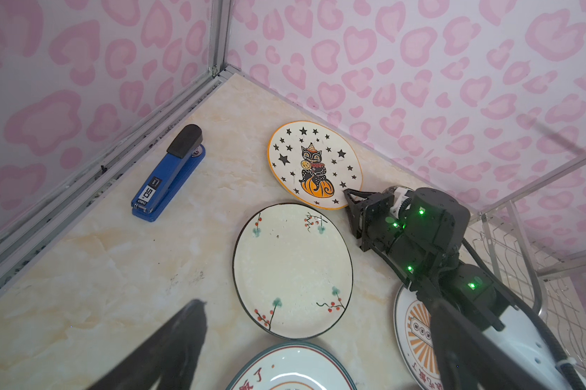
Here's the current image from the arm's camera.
If the gripper is at the image centre, which way, left or right, must it move in the image to reach the blue stapler?
Left
Nudging the blue stapler so it sits nearer the image's vertical centre line means moving it which way, right or left?
Right
